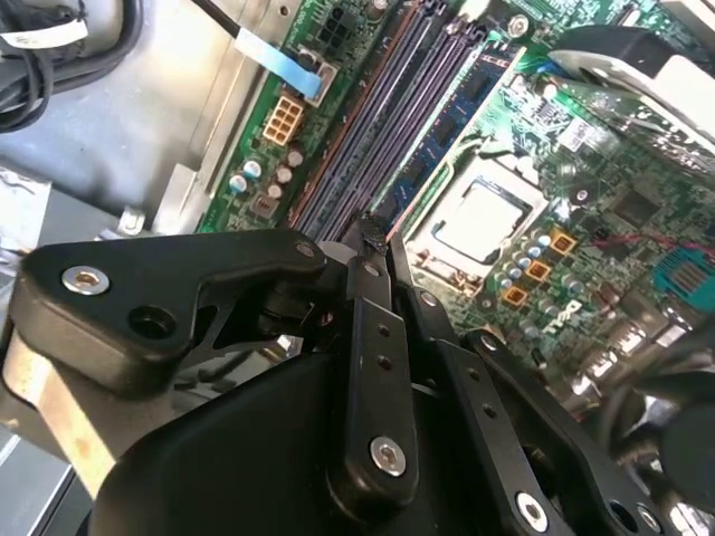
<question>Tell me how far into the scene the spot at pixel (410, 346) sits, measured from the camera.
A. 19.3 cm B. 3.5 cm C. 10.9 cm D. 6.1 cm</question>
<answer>C</answer>
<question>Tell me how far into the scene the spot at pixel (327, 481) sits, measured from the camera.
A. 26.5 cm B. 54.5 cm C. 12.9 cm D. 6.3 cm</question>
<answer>D</answer>
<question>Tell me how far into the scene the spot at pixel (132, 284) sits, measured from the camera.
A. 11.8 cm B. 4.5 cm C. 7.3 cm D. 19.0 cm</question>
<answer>C</answer>
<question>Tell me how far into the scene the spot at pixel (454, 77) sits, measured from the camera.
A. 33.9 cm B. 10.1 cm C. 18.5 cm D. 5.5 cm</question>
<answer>C</answer>
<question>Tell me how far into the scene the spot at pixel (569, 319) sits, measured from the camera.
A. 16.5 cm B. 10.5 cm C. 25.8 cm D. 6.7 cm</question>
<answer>C</answer>
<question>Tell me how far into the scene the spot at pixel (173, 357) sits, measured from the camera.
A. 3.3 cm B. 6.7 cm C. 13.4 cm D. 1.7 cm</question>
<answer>B</answer>
